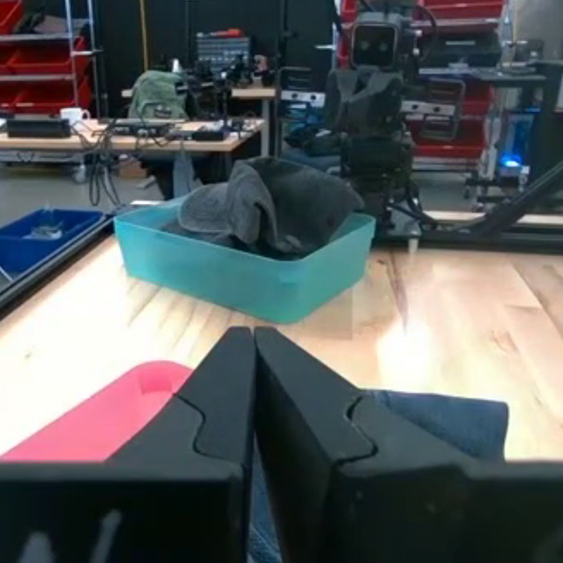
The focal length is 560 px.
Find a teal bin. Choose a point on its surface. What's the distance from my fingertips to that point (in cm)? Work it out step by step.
Where the fingertips would meet: pixel (255, 357), depth ≈ 11.0 cm
Teal bin: pixel (273, 289), depth ≈ 52.3 cm
Forward = object depth - fingertip depth = 52.3 - 11.0 = 41.3 cm
Right of the fingertips ≈ 5.6 cm
Down from the fingertips ≈ 0.8 cm
Total distance = sqrt(forward^2 + right^2 + down^2) = sqrt(41.3^2 + 5.6^2 + 0.8^2) = 41.7 cm
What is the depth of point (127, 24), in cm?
434.4
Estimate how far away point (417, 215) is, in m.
0.750
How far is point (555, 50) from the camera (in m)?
3.493
